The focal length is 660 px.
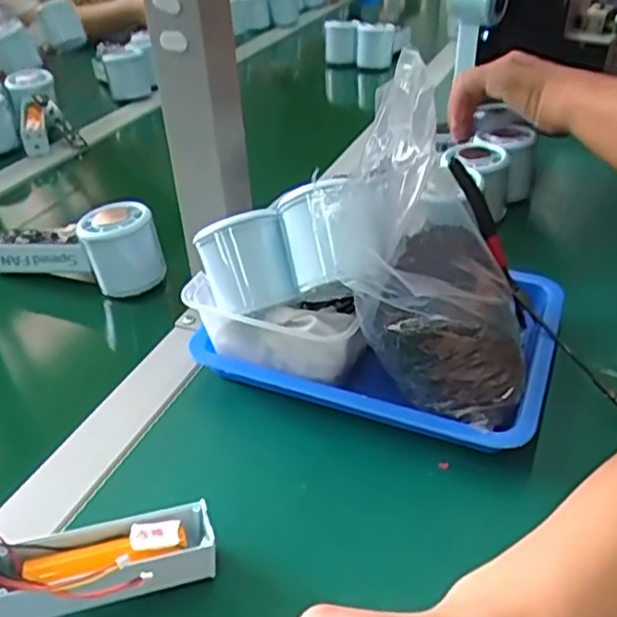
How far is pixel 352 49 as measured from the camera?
0.932m

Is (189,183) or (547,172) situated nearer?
(189,183)

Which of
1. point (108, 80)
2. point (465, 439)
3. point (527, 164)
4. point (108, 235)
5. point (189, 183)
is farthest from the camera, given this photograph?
point (108, 80)

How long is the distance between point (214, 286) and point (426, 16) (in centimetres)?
199.2

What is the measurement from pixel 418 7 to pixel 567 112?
5.618 ft

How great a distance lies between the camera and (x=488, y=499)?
0.352 metres

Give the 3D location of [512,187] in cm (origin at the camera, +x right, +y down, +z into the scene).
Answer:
(18.1, -10.7, 58.2)

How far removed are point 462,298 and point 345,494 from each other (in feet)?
0.417

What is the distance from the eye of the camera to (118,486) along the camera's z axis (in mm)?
408

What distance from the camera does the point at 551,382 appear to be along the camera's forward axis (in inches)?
14.92

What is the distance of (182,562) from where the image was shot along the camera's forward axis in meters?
0.299

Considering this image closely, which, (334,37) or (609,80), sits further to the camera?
(334,37)

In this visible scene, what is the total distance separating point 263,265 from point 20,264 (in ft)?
0.847

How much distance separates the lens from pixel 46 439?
2.612 feet

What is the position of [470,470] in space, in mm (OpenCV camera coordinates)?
(88, 88, 360)

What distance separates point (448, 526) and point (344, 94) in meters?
0.822

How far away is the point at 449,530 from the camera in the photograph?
1.158 ft

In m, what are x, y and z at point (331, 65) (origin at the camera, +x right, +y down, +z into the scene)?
(0.035, -0.374, 1.008)

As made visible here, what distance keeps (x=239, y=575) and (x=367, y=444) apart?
0.340ft

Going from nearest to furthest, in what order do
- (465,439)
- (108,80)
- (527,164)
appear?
(465,439)
(527,164)
(108,80)

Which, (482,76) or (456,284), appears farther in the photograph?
(482,76)

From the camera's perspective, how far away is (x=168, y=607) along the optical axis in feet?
1.008

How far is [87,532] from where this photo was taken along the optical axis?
0.302 m
